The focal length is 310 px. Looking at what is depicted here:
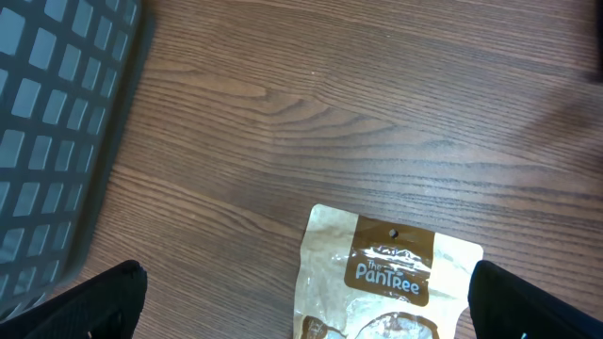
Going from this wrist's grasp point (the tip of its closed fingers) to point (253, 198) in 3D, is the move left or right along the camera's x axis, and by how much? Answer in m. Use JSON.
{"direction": "left", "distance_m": 0.048}

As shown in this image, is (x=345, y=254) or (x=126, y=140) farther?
(x=126, y=140)

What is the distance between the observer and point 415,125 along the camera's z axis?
0.945 ft

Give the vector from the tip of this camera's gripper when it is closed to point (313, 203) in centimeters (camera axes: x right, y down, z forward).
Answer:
(1.1, -0.2, 20.0)

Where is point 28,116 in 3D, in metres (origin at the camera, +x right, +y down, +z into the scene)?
(-0.199, -0.039, 0.220)

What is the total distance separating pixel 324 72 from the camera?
30.6 cm

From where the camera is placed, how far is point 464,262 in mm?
268

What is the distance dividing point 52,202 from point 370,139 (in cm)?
28.9

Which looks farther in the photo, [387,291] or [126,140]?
[126,140]

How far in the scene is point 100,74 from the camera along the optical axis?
277mm

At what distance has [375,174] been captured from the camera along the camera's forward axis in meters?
0.290

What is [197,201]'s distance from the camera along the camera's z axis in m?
0.313

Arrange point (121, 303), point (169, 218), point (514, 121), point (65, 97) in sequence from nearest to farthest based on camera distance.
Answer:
point (121, 303), point (65, 97), point (514, 121), point (169, 218)

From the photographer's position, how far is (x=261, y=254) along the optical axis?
0.298m

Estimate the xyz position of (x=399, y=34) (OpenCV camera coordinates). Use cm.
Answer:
(9.5, -13.3, 29.8)

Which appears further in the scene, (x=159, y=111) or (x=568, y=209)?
(x=159, y=111)

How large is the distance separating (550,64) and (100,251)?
0.481m

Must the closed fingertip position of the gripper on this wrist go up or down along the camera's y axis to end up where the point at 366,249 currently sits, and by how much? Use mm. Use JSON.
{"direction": "down", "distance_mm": 38}

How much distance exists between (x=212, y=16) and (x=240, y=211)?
0.213m

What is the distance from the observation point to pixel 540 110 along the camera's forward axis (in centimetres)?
27.3

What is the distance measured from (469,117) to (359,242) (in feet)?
0.506

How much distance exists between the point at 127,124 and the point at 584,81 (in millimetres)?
448

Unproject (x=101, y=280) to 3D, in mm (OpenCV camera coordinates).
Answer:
(-51, 28, 76)

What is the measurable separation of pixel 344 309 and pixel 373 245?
0.200 feet

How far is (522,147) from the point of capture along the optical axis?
0.893ft

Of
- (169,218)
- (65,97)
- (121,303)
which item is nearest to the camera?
(121,303)

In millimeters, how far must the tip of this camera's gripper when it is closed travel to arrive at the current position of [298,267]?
206
